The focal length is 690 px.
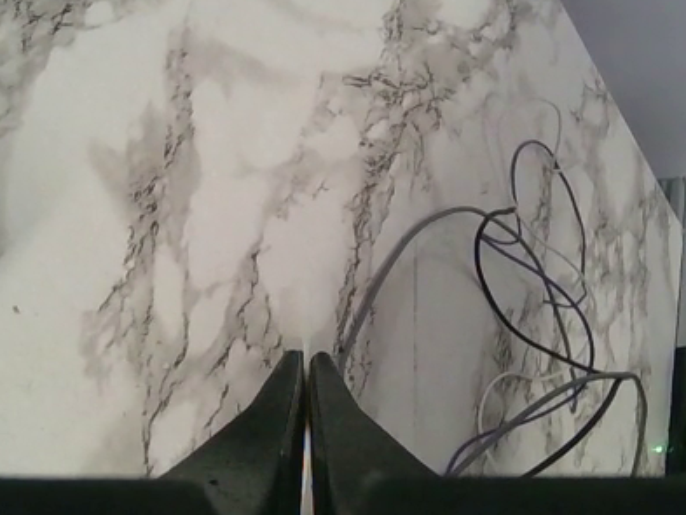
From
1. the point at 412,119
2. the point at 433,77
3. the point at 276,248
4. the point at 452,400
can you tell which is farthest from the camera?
the point at 433,77

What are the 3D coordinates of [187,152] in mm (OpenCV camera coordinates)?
(-54, -36, 236)

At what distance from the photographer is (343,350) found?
0.888 ft

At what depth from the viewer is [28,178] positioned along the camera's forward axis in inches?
7.50

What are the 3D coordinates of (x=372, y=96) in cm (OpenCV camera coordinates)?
(1.4, -7.6, 32.8)

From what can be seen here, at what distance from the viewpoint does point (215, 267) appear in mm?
233

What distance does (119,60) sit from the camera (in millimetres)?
224

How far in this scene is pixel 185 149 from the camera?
0.772 feet

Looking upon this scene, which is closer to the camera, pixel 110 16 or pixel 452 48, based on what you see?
pixel 110 16

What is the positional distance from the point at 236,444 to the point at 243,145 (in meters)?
0.180

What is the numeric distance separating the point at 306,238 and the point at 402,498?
0.238 m

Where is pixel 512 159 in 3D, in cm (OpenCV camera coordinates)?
(10.3, -5.9, 42.2)

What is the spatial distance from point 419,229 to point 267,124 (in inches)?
3.86

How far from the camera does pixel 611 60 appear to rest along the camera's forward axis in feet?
2.148

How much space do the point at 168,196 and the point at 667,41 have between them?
0.559 meters

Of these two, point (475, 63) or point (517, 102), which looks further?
point (517, 102)

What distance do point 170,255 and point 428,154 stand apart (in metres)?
0.173

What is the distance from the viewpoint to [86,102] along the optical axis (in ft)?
0.691

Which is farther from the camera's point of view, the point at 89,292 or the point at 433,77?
the point at 433,77

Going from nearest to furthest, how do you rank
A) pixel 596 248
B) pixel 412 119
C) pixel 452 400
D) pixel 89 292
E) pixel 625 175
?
1. pixel 89 292
2. pixel 452 400
3. pixel 412 119
4. pixel 596 248
5. pixel 625 175

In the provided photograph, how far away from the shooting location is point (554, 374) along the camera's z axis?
1.306 ft

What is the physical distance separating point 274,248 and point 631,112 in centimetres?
54.6

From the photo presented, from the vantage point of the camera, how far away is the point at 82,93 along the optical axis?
8.27 inches
